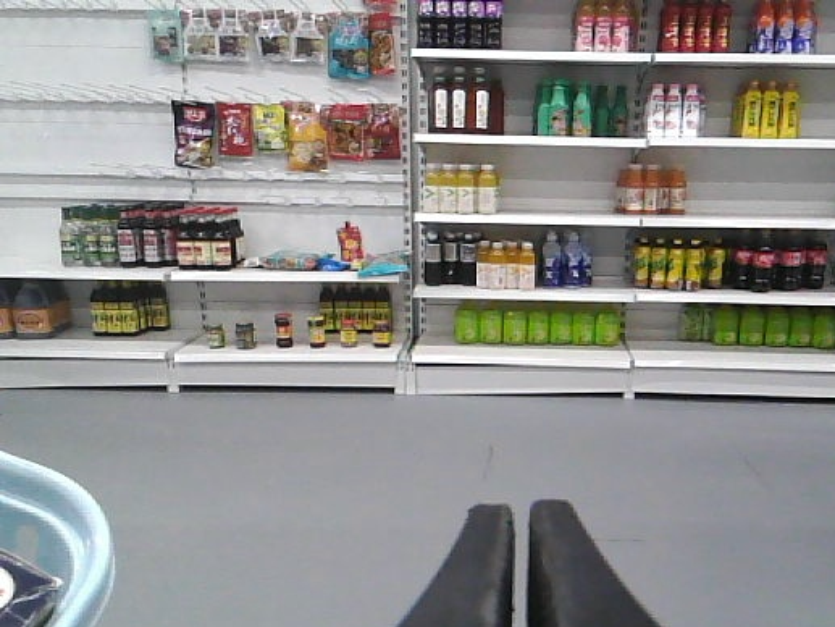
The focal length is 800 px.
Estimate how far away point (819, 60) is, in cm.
297.6
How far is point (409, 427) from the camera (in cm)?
289.1
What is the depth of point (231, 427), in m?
2.887
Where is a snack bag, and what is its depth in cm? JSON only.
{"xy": [191, 117], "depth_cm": 327.5}
